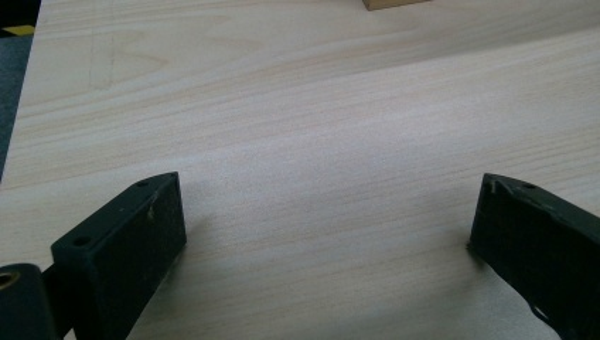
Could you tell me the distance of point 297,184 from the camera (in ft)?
0.349

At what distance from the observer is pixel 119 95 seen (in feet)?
0.409

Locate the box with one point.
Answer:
[395,3]

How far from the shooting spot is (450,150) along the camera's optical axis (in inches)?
4.41

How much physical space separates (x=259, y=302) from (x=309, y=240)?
2.4 cm

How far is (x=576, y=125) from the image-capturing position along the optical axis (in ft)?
0.382

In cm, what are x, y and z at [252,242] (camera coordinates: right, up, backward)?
(-1.5, -2.3, -9.8)

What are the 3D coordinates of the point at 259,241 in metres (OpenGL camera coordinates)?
(-0.013, -0.023, -0.098)

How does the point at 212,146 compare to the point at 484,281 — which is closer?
the point at 484,281

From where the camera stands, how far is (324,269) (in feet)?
0.307

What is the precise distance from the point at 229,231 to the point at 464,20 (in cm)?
14.3

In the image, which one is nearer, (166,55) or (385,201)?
(385,201)

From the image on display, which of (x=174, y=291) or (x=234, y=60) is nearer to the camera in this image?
(x=174, y=291)

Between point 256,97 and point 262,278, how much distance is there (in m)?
0.070

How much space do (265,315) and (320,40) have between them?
11.4 cm

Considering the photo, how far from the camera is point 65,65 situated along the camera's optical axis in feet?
0.435

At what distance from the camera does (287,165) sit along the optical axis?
0.361 ft

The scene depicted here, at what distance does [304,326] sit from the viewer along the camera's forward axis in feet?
0.285
